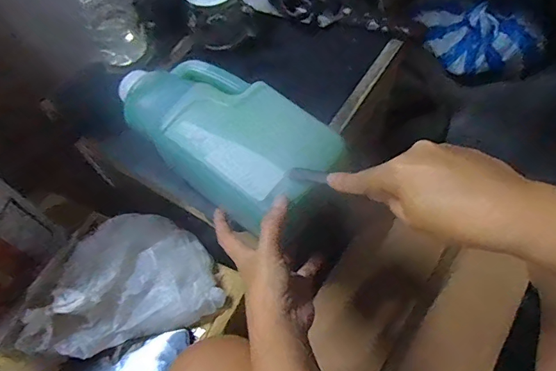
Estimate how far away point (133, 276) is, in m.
0.509
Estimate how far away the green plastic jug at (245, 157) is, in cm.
45.9
